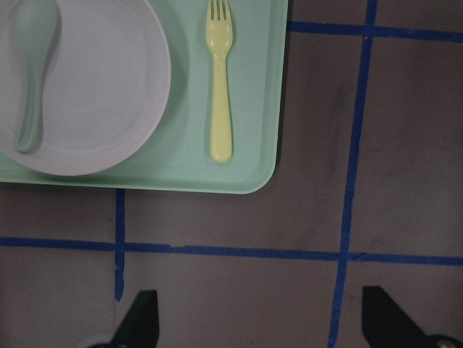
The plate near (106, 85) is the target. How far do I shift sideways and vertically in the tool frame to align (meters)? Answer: Left 0.139 meters; up 0.128 meters
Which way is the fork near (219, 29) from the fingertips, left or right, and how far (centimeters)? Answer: Left 2.6 centimeters
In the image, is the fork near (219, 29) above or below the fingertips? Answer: Above
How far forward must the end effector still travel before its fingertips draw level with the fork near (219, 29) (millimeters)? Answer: 181 millimeters
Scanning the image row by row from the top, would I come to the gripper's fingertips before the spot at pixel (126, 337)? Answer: Yes
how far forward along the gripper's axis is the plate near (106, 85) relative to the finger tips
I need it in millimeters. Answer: 185 millimeters
